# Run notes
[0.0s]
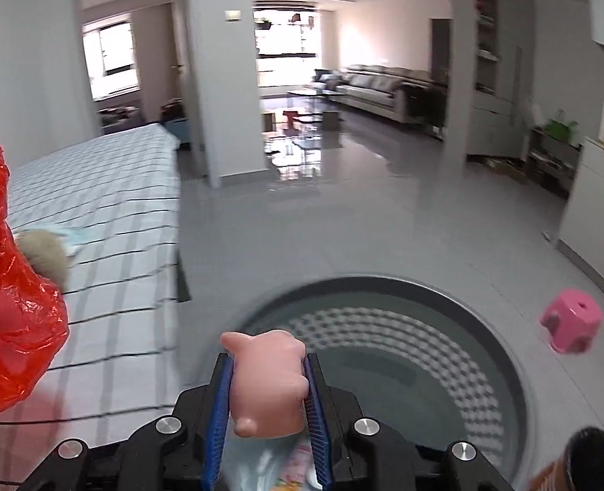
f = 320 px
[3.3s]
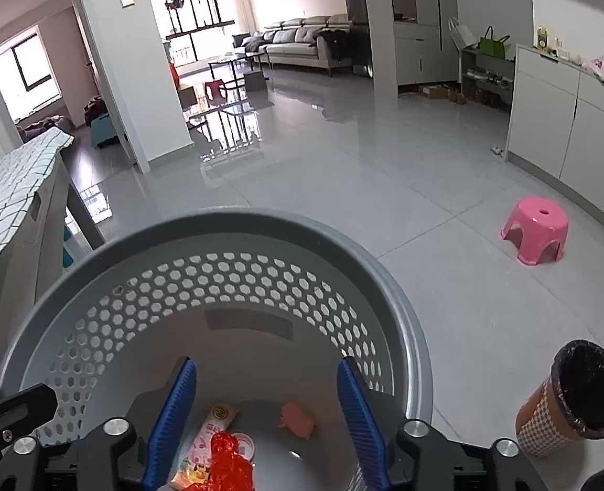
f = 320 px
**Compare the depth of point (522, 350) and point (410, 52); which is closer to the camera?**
point (522, 350)

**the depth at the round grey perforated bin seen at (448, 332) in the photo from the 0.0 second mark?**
11.1in

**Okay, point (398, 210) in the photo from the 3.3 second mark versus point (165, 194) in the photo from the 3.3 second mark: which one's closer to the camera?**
point (398, 210) in the photo from the 3.3 second mark

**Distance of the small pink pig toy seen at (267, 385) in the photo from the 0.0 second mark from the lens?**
3.9in

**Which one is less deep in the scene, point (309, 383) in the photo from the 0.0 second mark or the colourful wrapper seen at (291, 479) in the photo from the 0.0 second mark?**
point (309, 383) in the photo from the 0.0 second mark

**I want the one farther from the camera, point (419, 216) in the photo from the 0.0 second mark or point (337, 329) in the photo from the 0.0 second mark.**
point (419, 216) in the photo from the 0.0 second mark

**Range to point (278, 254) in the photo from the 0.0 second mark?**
63.4in

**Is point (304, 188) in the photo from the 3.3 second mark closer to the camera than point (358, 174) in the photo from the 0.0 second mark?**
yes

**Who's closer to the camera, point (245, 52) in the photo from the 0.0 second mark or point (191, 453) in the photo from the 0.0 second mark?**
point (191, 453) in the photo from the 0.0 second mark

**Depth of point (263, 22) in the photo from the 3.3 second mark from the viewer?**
214.8in

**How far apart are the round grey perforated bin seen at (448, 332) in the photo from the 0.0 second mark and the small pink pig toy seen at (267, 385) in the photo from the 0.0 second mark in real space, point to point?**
9.5in

